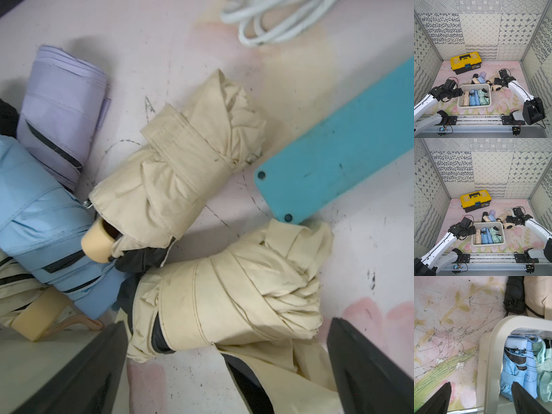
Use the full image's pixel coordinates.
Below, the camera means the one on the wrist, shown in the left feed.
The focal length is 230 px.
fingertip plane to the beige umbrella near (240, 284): 5.3 centimetres.
